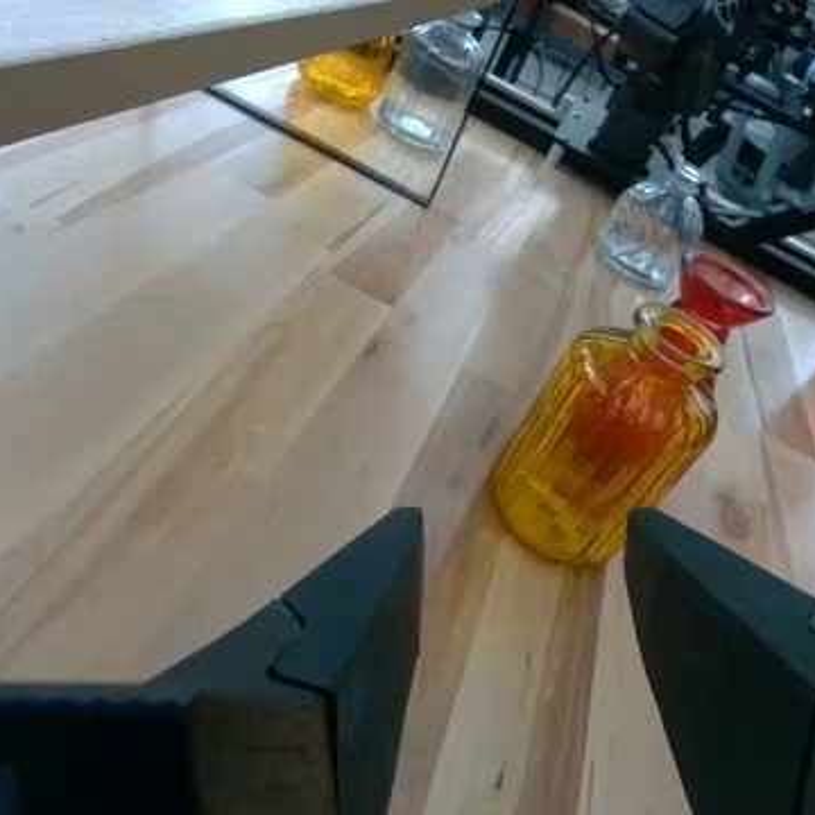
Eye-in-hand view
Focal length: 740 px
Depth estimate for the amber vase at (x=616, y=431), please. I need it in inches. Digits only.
9.8
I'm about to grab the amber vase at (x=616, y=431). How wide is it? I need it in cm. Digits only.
5.8
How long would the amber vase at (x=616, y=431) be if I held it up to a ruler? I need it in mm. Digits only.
101
